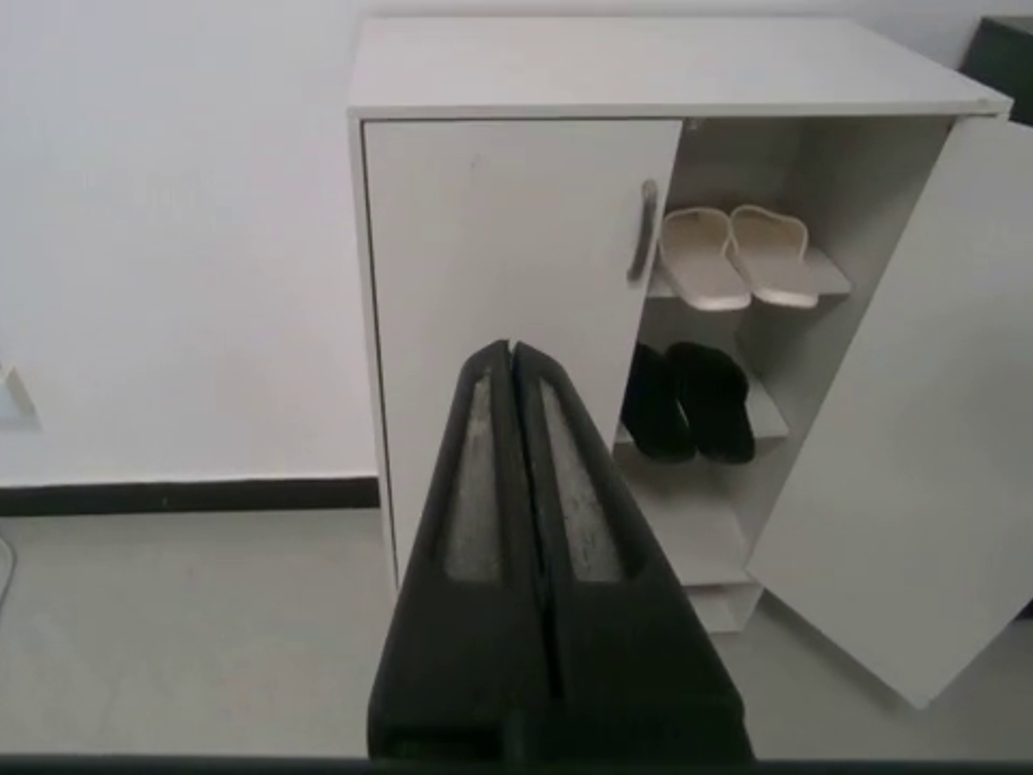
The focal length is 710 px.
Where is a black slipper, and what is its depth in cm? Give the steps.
Pixel: (711, 379)
Edges: (683, 410), (746, 393)
Span in the image = √((746 − 683)² + (410 − 393)²) = 65 px
Physical span ≈ 8.7 cm
Depth = focal length × physical span / span in the image = 710 × 8.7 / 65 = 95.0 cm
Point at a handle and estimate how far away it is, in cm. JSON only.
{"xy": [651, 184], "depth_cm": 59.1}
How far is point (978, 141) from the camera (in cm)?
59.0
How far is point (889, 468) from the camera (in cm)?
77.0
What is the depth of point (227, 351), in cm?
105.0
